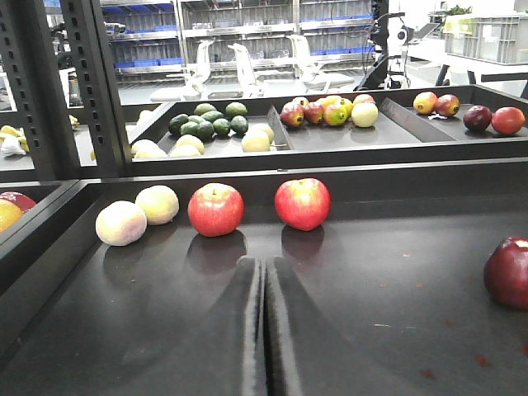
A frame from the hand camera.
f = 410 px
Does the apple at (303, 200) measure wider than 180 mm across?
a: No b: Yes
a
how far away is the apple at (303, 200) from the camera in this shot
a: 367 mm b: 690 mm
b
